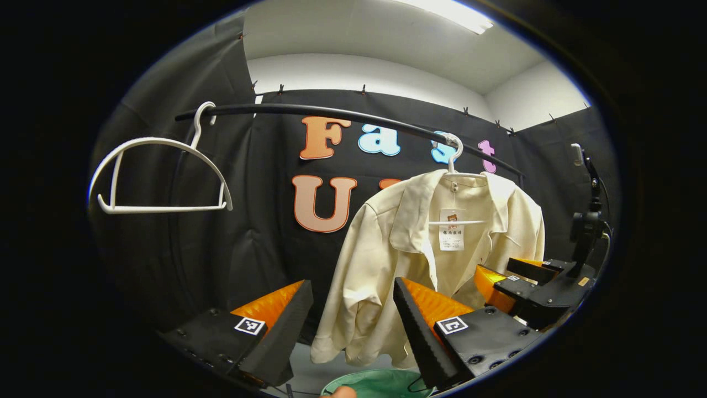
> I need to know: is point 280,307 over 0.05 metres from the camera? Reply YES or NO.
YES
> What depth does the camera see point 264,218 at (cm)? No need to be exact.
Depth: 88 centimetres.
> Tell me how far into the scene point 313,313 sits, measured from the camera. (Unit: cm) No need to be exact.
About 90 centimetres.
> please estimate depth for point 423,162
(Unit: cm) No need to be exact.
It's 92 centimetres away.
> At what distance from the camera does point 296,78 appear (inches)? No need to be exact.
Roughly 48 inches.
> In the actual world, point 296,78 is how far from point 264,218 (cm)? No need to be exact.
Looks like 146 centimetres.
